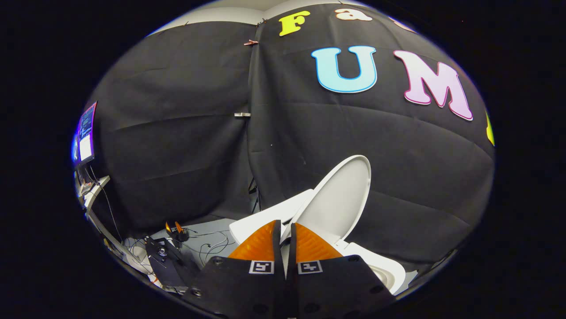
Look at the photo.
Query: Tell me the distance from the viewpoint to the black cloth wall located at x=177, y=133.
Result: Looks like 67.9 cm.
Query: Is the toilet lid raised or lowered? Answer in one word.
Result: Raised
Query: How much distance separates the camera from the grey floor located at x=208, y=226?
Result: Close to 109.3 cm.
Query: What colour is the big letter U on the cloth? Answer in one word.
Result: Blue
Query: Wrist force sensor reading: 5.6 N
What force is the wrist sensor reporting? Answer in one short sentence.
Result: The wrist sensor is reporting 5.6 N.
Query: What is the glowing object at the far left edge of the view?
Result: A screen
